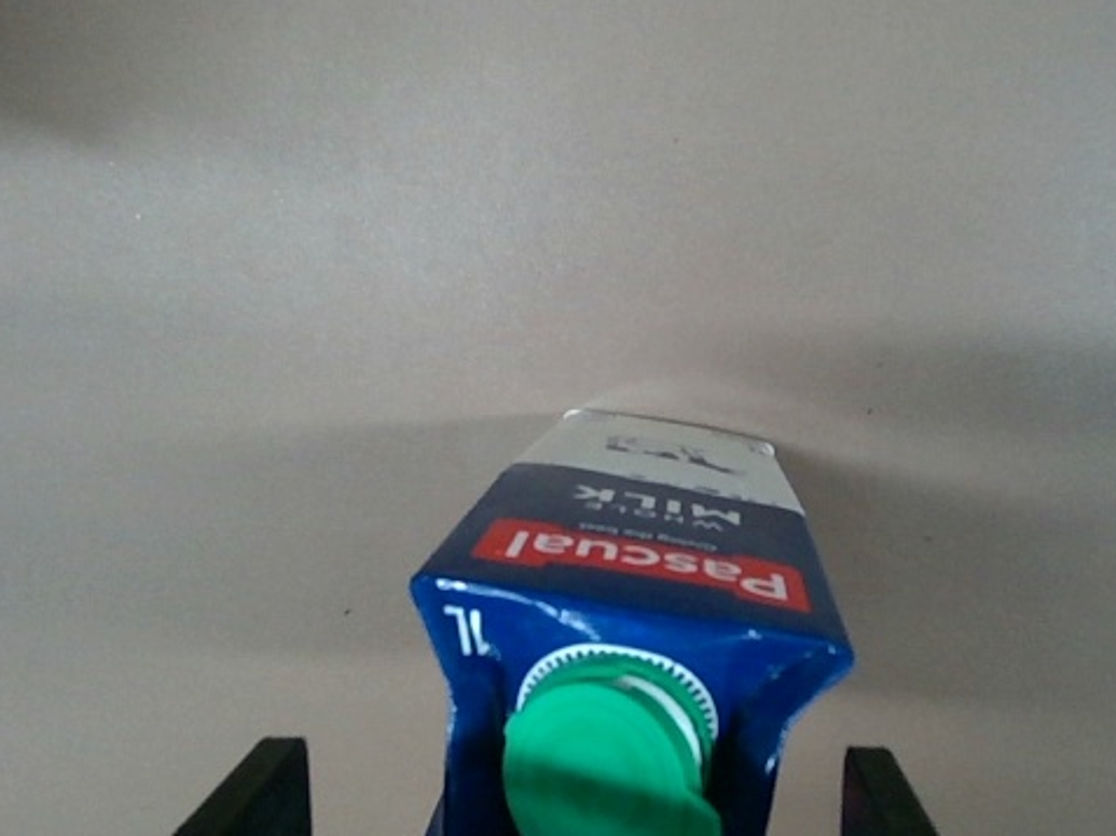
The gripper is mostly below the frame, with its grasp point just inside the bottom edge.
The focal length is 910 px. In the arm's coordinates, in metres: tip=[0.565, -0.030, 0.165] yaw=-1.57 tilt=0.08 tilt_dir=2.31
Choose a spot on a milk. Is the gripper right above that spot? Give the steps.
Milk: pixel (621, 759)
Going straight down, the gripper lands at: (577, 795)
Gap right in the image ≈ 0.011 m
Gap up in the image ≈ 0.022 m
Image right, in the arm's axes = (cos(yaw), sin(yaw)) = (cos(-1.57), sin(-1.57)) = (0.001, -1.000)
Image up, in the arm's axes = (-sin(yaw), cos(yaw)) = (1.000, 0.001)
Move = gap right × image right + gap up × image up = 0.011 × (0.001, -1.000) + 0.022 × (1.000, 0.001) = (0.022, -0.011) m
Goal = tip + move = (0.565, -0.030) + (0.022, -0.011) = (0.587, -0.041) m
Length of the move = √(0.022² + (-0.011)²) = 0.025 m
Lined up (within 0.02 m)? 0.025 ≥ 0.02, so no
